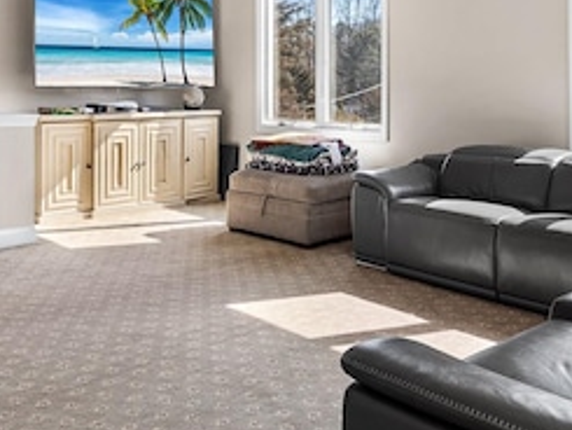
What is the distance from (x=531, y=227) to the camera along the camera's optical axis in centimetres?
391

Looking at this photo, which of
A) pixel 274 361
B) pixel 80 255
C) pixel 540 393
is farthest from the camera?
pixel 80 255

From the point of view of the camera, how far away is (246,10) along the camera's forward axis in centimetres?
682

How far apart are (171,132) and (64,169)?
118 cm

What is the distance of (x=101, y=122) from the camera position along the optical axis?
608 cm

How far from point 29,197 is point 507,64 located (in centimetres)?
365

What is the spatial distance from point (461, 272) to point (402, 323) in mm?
661

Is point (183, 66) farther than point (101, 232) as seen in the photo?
Yes

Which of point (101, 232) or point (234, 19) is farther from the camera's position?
point (234, 19)

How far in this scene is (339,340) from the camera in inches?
139

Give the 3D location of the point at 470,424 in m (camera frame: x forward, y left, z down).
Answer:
(1.43, -0.33, 0.37)

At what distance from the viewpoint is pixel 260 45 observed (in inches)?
267

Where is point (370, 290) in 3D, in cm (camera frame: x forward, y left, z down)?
(434, -47, 42)

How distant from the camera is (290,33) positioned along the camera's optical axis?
666 cm

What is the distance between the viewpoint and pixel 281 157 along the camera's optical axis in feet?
18.6

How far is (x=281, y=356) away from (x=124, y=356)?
0.70 meters

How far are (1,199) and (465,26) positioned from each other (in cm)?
368

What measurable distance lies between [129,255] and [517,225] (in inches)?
99.9

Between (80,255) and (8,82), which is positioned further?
(8,82)

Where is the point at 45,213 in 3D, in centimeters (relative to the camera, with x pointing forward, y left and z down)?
(587, 204, -2)

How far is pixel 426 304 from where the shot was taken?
411cm

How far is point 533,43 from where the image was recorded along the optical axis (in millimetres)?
4943

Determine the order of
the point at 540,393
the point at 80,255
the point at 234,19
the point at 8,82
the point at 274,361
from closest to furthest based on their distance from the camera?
the point at 540,393 < the point at 274,361 < the point at 80,255 < the point at 8,82 < the point at 234,19
